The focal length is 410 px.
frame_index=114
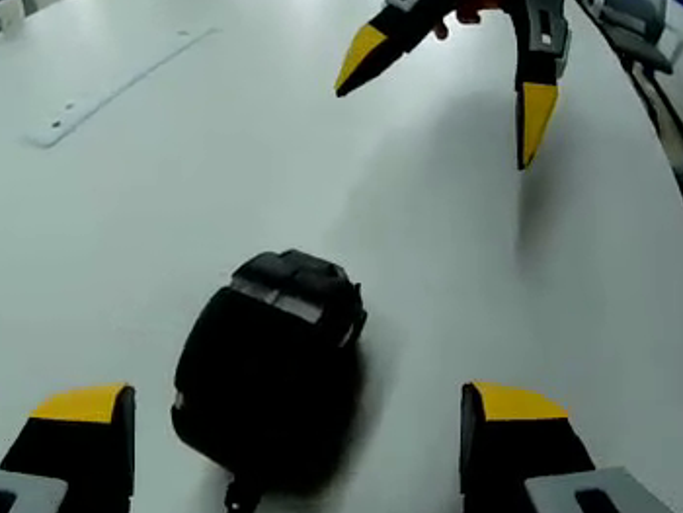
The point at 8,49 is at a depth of 50.4 centimeters.
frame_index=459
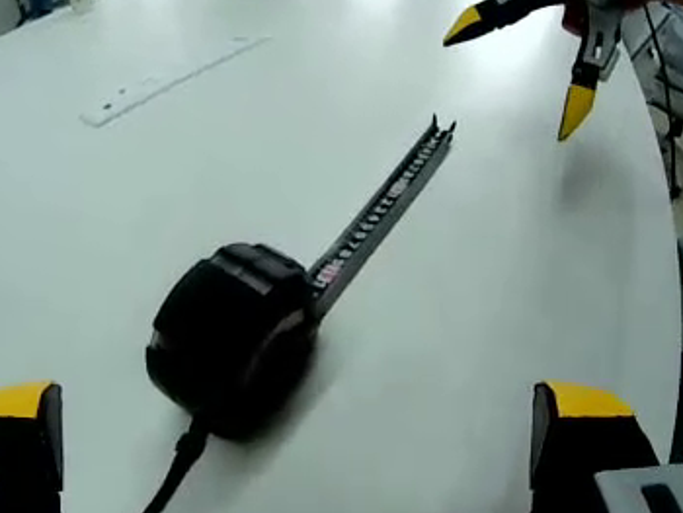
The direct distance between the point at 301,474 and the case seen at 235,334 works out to 9.9 centimeters.
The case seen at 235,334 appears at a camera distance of 14.8 centimeters.
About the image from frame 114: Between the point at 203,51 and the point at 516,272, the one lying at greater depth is the point at 203,51.
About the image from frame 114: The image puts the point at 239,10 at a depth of 53.5 centimeters.
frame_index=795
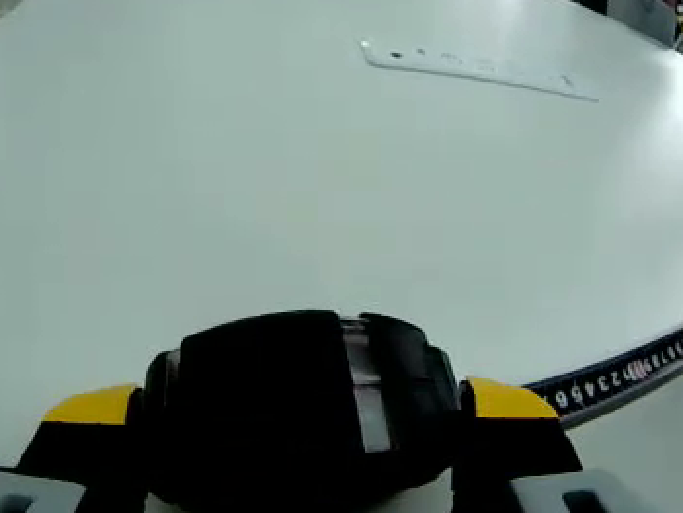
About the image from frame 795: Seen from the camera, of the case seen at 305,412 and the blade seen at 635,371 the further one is the blade.
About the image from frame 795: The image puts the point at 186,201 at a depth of 21.6 centimeters.
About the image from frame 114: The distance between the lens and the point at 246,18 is 50.8 centimeters.
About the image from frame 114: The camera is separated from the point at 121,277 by 23.2 centimeters.
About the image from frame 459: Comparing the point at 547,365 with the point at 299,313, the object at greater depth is the point at 547,365.
